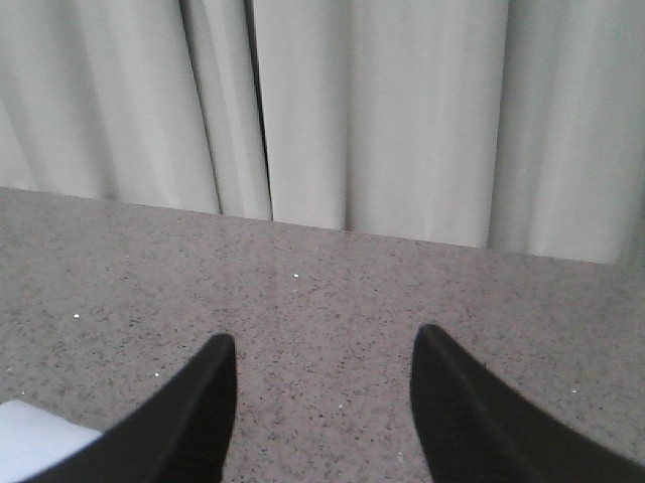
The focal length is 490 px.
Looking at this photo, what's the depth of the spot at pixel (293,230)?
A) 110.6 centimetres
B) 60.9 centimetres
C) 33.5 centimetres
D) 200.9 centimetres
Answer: B)
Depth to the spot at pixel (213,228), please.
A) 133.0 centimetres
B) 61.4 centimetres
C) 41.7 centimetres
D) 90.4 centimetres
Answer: B)
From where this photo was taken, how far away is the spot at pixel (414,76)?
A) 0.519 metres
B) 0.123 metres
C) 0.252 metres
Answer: A)
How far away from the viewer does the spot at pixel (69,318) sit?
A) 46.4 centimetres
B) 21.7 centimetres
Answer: A)
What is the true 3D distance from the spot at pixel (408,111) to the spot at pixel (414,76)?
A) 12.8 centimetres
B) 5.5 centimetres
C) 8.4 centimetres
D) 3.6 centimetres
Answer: D)
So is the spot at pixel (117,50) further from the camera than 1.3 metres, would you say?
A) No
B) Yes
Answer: A)
